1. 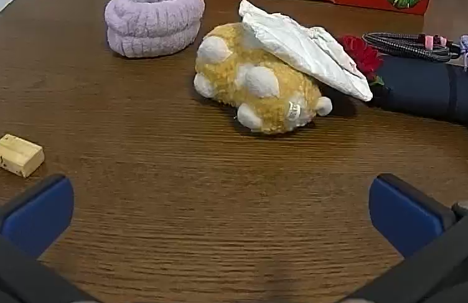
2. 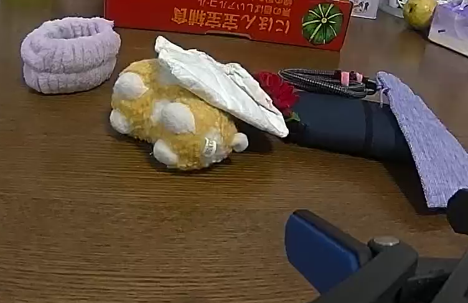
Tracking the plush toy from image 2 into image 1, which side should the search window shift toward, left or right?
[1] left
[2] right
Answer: 2
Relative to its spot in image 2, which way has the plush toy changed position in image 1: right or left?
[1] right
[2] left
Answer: 1
